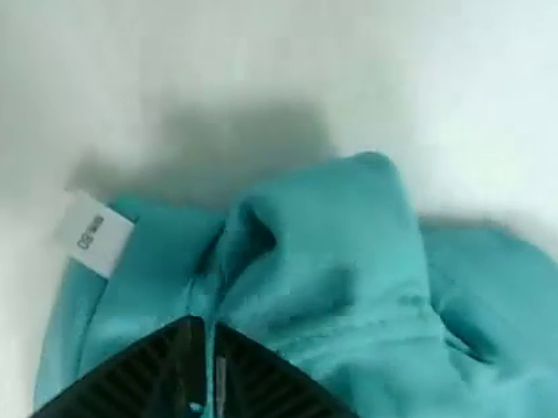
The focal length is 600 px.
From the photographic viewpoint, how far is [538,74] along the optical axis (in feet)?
0.477

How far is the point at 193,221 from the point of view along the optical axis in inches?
5.48

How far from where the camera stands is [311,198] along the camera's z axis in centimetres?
12.8

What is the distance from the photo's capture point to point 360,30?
0.138m

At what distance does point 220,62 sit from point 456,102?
0.055 metres

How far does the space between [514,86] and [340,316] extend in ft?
0.221

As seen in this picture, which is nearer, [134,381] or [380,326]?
[134,381]

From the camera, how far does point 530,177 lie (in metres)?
0.154

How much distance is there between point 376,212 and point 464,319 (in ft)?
0.126

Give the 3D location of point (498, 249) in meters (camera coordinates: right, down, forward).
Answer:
(0.054, 0.010, 0.153)

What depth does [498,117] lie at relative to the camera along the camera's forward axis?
0.148m

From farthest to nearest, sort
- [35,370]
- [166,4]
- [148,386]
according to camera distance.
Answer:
[35,370] > [166,4] > [148,386]

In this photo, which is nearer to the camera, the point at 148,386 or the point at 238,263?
the point at 148,386

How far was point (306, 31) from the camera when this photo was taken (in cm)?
13.7

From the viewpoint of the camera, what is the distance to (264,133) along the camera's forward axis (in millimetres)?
143

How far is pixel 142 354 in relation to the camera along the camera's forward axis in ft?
0.374

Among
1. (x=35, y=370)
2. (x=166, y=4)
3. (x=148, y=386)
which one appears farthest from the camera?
(x=35, y=370)

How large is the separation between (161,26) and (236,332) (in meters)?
0.068

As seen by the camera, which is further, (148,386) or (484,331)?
(484,331)

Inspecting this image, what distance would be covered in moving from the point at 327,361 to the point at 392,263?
25mm

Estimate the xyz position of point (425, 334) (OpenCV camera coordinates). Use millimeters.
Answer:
(33, 28, 137)

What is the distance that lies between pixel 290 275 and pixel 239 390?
0.028m

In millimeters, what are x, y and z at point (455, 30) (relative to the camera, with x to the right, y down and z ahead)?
(39, -39, 140)
